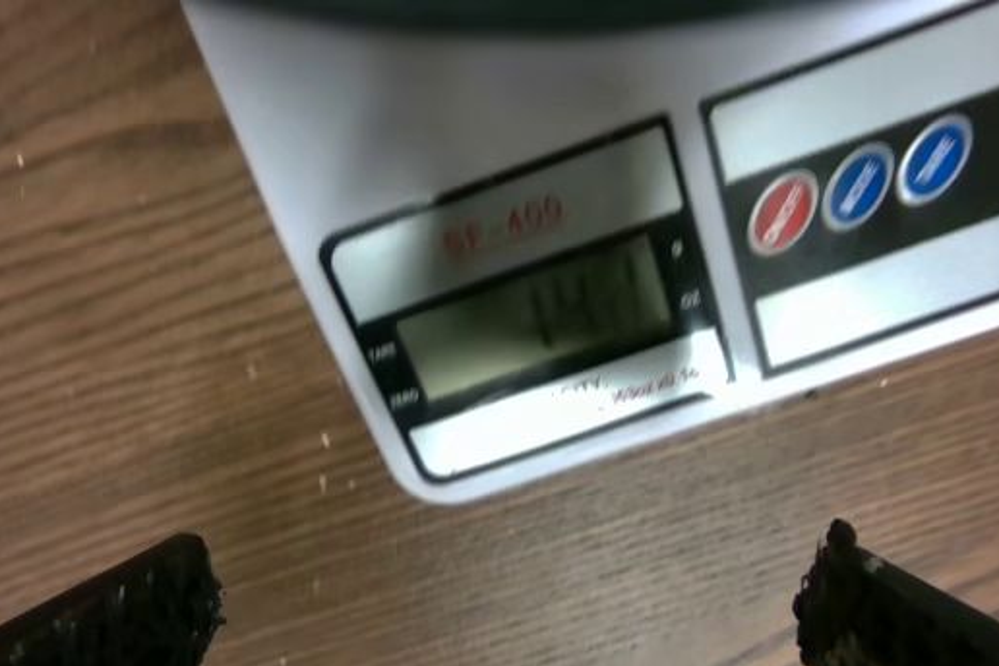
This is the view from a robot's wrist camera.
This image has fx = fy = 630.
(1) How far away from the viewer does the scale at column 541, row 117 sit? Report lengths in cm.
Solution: 11.1 centimetres
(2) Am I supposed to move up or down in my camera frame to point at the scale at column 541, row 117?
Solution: up
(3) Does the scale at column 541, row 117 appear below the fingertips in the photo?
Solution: no
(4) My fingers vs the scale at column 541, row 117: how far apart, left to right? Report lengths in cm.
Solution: right 0.4 centimetres
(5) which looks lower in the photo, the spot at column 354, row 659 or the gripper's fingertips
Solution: the spot at column 354, row 659
